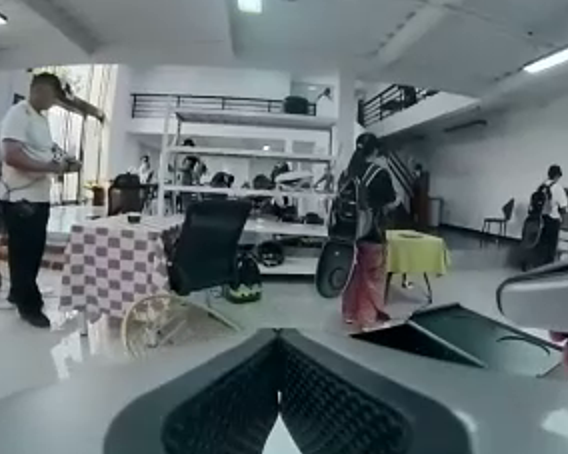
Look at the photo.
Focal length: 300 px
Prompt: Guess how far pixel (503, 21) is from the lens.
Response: around 2264 mm

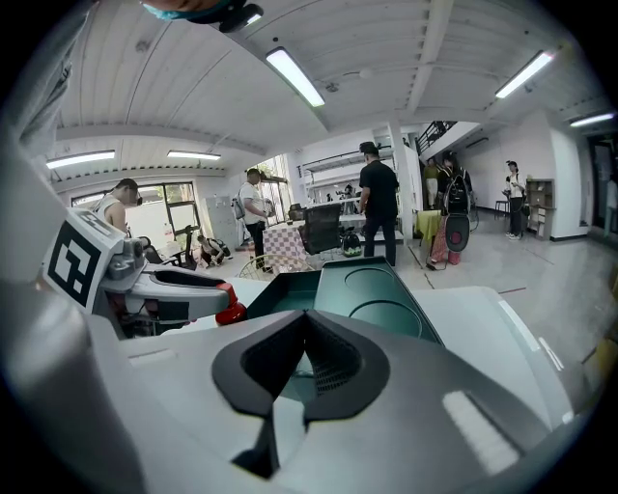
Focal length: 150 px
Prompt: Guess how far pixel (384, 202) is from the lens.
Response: around 1618 mm

